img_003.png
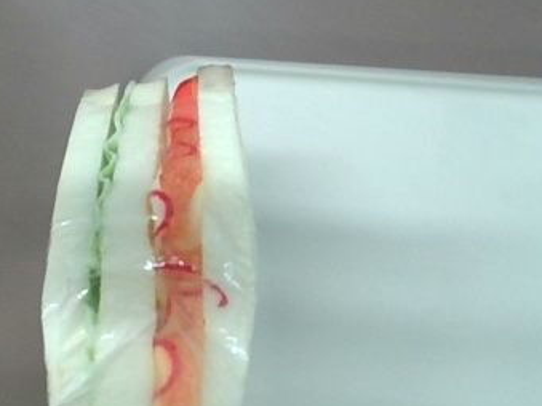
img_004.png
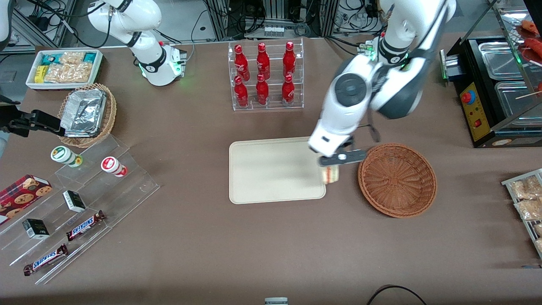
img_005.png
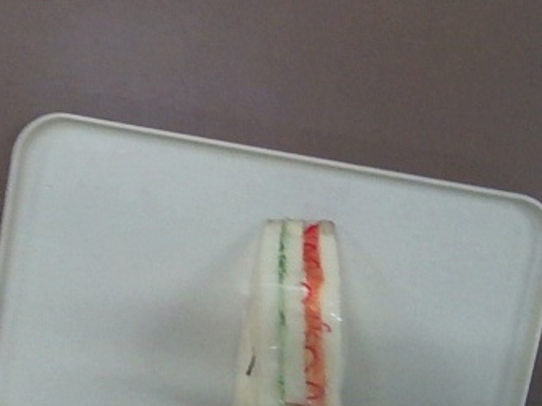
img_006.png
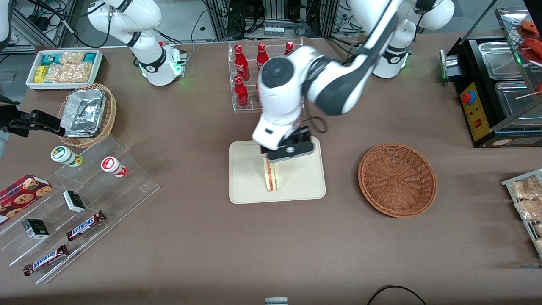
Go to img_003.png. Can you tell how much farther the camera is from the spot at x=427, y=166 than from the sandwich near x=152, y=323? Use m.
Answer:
The difference in camera distance, the spot at x=427, y=166 minus the sandwich near x=152, y=323, is 0.268 meters.
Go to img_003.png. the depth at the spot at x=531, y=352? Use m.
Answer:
Measured from the camera, the spot at x=531, y=352 is 0.417 meters away.
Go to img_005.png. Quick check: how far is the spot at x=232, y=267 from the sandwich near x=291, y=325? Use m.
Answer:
From the spot at x=232, y=267 to the sandwich near x=291, y=325 it is 0.074 meters.
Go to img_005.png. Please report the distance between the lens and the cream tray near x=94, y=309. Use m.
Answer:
The estimated depth of the cream tray near x=94, y=309 from the camera is 0.421 meters.
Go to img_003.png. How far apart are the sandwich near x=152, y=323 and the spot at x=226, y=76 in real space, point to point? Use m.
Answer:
Taking depth into account, the sandwich near x=152, y=323 and the spot at x=226, y=76 are 0.083 meters apart.
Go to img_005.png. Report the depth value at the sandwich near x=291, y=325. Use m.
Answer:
From the look of it, the sandwich near x=291, y=325 is 0.371 meters from the camera.
